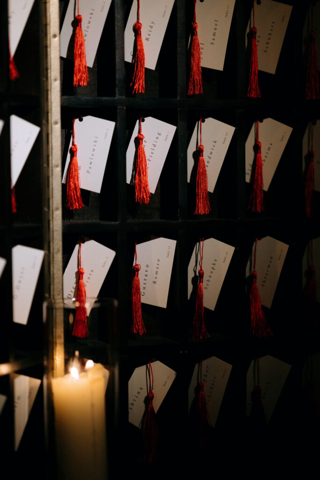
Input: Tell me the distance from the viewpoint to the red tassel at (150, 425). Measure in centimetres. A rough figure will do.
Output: ~91 centimetres
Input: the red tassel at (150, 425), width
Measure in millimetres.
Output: ~19 millimetres
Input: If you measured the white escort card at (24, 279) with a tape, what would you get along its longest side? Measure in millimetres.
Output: ~82 millimetres
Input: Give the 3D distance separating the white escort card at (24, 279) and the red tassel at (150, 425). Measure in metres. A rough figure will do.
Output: ~0.33 metres
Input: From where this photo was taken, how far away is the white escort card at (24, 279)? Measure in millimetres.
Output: ~698 millimetres
